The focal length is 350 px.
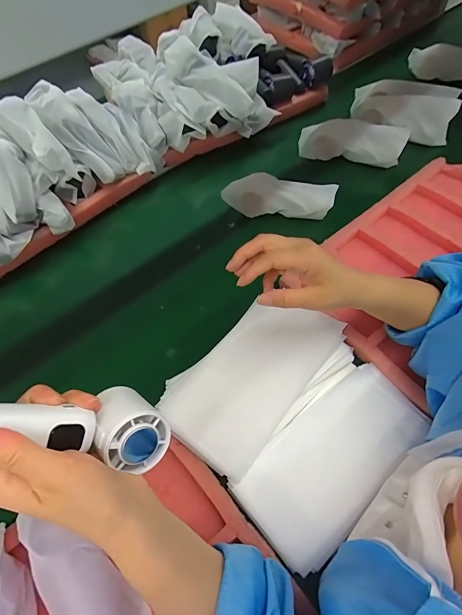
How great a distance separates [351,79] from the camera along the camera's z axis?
3.224 ft

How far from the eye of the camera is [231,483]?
393 millimetres

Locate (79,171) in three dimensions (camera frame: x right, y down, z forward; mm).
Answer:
(-269, -240, 634)

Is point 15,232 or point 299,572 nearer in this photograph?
point 299,572

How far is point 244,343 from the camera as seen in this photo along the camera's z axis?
1.547 feet

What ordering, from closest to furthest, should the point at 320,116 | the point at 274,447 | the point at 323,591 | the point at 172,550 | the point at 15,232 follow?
the point at 172,550 < the point at 323,591 < the point at 274,447 < the point at 15,232 < the point at 320,116

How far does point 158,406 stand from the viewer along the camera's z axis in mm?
432

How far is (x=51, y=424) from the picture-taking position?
0.229 meters

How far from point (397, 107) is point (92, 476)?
0.852 metres

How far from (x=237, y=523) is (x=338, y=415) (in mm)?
176

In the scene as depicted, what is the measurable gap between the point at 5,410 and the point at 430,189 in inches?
27.94

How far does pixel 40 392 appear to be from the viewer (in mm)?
245

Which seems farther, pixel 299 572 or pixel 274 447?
pixel 274 447

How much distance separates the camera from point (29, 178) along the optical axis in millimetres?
605

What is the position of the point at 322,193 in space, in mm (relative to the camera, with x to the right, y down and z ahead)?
(159, -196, 623)

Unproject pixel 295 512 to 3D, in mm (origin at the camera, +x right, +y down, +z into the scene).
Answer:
(72, 231, 380)

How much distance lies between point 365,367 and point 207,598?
1.049 ft

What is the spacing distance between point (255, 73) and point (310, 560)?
79.4 centimetres

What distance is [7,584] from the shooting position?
33.0cm

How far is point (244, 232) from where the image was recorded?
66.0 centimetres

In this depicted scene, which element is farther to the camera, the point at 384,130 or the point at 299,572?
the point at 384,130

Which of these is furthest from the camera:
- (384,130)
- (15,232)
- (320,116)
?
(320,116)

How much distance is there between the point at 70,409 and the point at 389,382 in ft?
1.267
